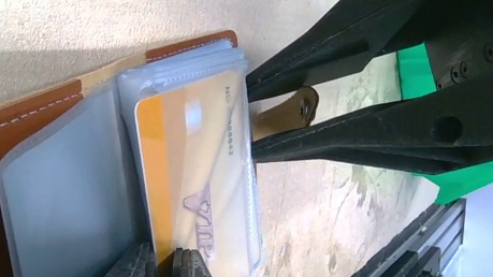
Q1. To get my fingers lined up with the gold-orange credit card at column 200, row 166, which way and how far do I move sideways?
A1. Probably 11 mm right.

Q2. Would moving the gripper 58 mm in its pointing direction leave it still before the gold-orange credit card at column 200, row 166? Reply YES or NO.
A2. NO.

